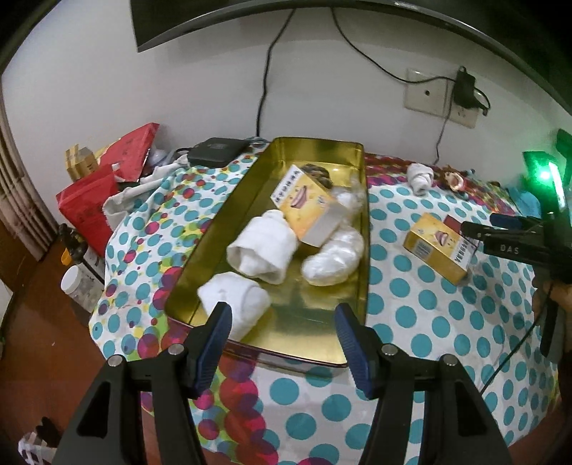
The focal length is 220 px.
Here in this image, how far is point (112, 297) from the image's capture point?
0.734 feet

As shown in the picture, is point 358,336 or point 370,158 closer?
point 358,336

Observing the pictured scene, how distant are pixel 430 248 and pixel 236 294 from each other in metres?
0.209

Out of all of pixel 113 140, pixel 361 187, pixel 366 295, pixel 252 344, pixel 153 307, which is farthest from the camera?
pixel 113 140

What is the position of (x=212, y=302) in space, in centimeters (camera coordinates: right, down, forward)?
(-5.5, 4.3, 16.4)

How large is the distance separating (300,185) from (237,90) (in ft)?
1.065

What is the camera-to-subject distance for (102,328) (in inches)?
7.61

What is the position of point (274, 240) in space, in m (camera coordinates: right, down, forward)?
(-0.007, -0.006, 0.197)

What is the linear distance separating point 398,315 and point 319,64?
16.57 inches

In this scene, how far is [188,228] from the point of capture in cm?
29.5

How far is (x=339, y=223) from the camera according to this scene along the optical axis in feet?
0.749

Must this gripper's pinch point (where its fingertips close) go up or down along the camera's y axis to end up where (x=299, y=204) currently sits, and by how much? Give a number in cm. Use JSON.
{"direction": "up", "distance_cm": 7.7}

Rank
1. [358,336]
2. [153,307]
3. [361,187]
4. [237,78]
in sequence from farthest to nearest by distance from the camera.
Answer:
[237,78] → [361,187] → [153,307] → [358,336]

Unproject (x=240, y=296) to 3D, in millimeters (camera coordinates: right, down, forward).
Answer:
(-31, 37, 161)

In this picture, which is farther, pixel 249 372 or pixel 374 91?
pixel 374 91

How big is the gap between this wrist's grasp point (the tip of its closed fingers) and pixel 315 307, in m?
0.082

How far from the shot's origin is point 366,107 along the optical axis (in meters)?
0.341

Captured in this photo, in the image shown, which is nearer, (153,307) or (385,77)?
(153,307)

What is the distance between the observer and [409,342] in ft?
0.550

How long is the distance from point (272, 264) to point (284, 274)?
0.81 inches

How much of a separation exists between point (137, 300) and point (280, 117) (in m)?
0.419

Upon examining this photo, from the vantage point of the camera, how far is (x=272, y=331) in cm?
19.0

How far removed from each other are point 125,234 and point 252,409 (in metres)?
0.340

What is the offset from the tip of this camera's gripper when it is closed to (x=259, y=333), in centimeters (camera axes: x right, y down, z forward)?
(-2.1, 4.4, 5.9)

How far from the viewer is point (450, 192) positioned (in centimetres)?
30.8

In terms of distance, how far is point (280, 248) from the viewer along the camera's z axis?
0.644ft

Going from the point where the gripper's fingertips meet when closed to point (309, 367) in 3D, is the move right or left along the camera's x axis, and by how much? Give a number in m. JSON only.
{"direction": "right", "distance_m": 0.019}
